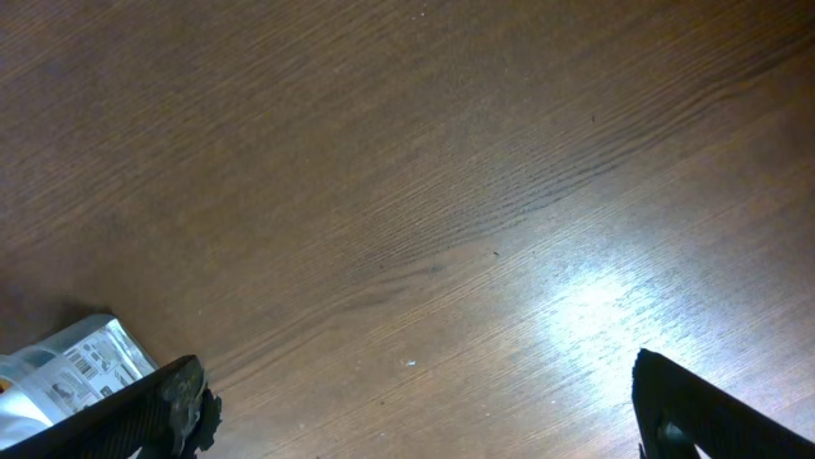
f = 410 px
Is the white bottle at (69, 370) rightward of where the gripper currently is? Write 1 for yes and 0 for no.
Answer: 0
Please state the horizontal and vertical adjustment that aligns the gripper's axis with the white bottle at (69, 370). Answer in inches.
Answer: left 8.2, down 4.5
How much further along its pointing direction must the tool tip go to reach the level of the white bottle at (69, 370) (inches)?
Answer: 4.8
